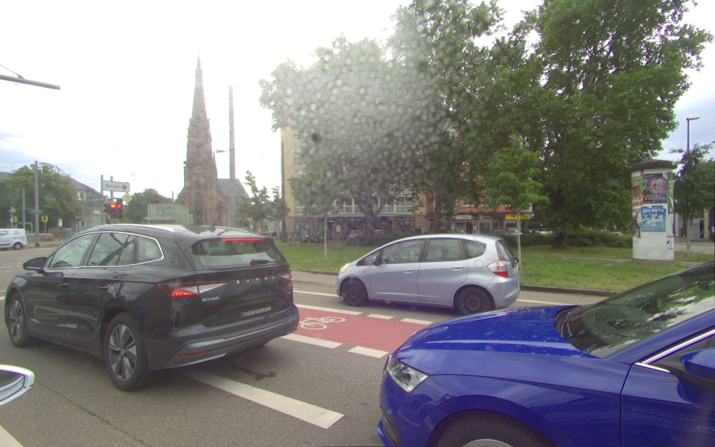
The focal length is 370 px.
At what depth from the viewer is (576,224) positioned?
24.1 m

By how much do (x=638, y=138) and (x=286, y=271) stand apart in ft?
70.6

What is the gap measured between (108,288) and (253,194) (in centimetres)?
2562

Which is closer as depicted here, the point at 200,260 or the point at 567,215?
the point at 200,260

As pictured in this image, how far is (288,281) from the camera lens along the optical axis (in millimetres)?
4281

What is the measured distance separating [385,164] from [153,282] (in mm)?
25089

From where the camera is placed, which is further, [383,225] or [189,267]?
[383,225]

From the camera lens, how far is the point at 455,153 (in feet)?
83.8

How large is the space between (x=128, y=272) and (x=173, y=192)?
7482cm

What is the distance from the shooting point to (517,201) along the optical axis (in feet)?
43.7

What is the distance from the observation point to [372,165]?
1211 inches

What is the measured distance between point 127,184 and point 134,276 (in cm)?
1970

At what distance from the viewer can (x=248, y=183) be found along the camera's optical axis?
28555mm

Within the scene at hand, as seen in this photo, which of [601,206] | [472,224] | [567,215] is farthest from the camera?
[472,224]

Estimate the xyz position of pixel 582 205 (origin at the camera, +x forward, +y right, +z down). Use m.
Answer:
(25.56, 15.73, -1.71)

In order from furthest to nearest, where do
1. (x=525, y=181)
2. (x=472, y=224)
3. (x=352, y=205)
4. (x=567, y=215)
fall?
(x=472, y=224) → (x=352, y=205) → (x=567, y=215) → (x=525, y=181)

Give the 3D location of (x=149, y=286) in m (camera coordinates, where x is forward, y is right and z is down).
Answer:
(3.48, -1.99, 0.51)

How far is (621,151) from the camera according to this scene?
22.9 meters

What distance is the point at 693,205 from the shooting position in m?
19.7

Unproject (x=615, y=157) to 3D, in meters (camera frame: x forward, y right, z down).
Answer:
(22.81, 16.03, -4.35)

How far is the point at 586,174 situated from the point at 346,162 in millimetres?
22898

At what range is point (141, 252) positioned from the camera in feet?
12.6

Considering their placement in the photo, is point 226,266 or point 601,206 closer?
point 226,266
